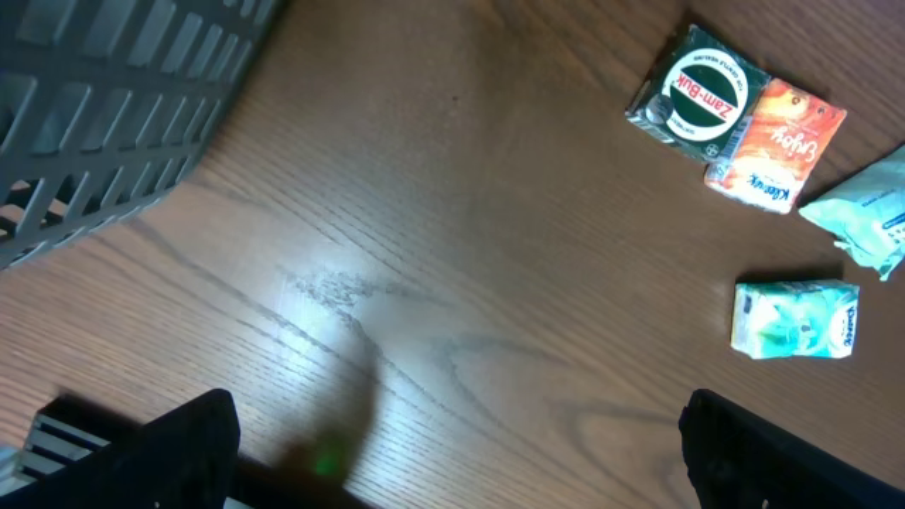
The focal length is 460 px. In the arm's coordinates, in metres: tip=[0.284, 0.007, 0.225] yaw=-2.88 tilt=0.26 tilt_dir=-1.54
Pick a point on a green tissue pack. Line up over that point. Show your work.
Green tissue pack: pixel (796, 317)
Going straight down, the gripper lands at: (434, 235)
Error right in the picture ≈ 0.252 m
Error up in the picture ≈ -0.052 m
Picture right, in the arm's axes = (cos(yaw), sin(yaw)) = (cos(-2.88), sin(-2.88)) = (-0.966, -0.259)
Picture up, in the arm's axes = (-sin(yaw), cos(yaw)) = (0.259, -0.966)
Move = error right * picture right + error up * picture up = 0.252 * (-0.966, -0.259) + (-0.052) * (0.259, -0.966) = (-0.257, -0.015) m
Target = tip + move = (0.284, 0.007) + (-0.257, -0.015) = (0.027, -0.008) m
Length of the move = sqrt((-0.257)^2 + (-0.015)^2) = 0.257 m
Lined up before the move (within 0.02 m)? 0.257 >= 0.02, so no
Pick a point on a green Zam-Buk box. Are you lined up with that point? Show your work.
Green Zam-Buk box: pixel (693, 105)
Going straight down, the gripper lands at: (434, 235)
Error right in the picture ≈ 0.164 m
Error up in the picture ≈ 0.089 m
Picture right, in the arm's axes = (cos(yaw), sin(yaw)) = (cos(-2.88), sin(-2.88)) = (-0.966, -0.259)
Picture up, in the arm's axes = (-sin(yaw), cos(yaw)) = (0.259, -0.966)
Move = error right * picture right + error up * picture up = 0.164 * (-0.966, -0.259) + 0.089 * (0.259, -0.966) = (-0.135, -0.128) m
Target = tip + move = (0.284, 0.007) + (-0.135, -0.128) = (0.149, -0.121) m
Length of the move = sqrt((-0.135)^2 + (-0.128)^2) = 0.186 m
Lined up (within 0.02 m)? 0.186 >= 0.02, so no
